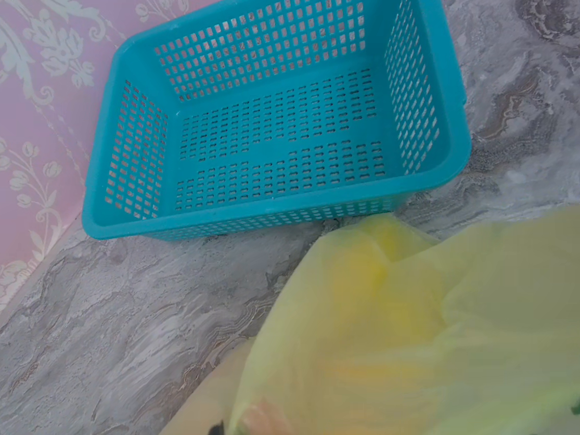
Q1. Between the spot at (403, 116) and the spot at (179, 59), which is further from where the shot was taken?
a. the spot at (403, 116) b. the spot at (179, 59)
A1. b

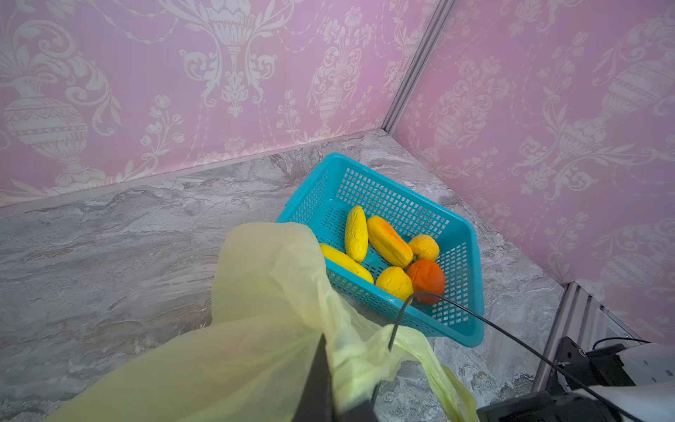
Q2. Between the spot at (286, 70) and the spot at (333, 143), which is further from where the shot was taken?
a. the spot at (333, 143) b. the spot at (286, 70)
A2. a

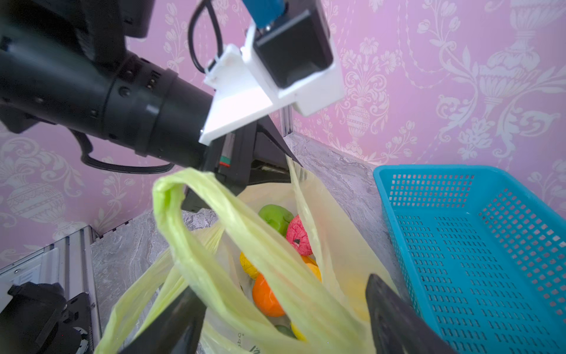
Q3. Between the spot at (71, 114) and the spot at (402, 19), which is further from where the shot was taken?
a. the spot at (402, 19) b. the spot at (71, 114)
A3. a

